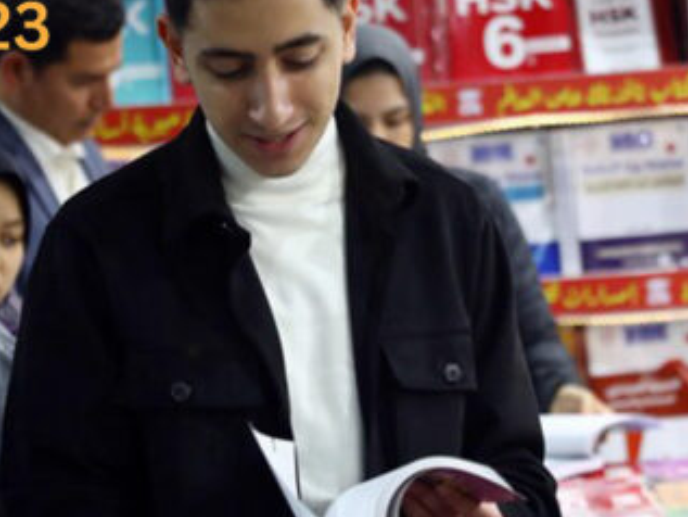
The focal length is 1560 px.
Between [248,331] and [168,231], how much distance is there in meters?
0.13

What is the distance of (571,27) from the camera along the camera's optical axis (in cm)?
438

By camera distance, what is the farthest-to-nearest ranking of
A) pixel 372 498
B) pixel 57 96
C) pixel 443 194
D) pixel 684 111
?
1. pixel 684 111
2. pixel 57 96
3. pixel 443 194
4. pixel 372 498

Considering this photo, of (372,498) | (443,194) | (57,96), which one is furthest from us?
(57,96)

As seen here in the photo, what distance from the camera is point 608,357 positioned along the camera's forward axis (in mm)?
4420

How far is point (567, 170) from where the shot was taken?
4.41 meters

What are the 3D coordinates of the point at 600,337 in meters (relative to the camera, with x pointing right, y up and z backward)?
(0.73, -0.23, -4.42)

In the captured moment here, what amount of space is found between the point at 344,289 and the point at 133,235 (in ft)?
0.70

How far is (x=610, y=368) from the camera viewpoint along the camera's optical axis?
174 inches

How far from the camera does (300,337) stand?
1.56 m

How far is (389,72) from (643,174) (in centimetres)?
151

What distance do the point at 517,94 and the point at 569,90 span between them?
0.14 m

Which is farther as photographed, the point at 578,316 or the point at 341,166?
the point at 578,316

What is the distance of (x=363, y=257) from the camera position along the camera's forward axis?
1580 mm

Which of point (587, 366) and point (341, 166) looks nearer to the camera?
point (341, 166)

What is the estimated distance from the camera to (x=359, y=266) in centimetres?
157

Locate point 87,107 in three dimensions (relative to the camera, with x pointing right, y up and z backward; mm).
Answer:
(-547, 324, -3401)

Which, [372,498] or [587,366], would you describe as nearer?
[372,498]

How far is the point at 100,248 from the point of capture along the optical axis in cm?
155

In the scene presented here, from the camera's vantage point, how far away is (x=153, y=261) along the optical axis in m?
1.55

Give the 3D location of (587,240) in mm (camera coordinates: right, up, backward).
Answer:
(690, 52, -4408)

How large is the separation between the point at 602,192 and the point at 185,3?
3.00 meters

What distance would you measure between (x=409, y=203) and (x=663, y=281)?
8.79 ft
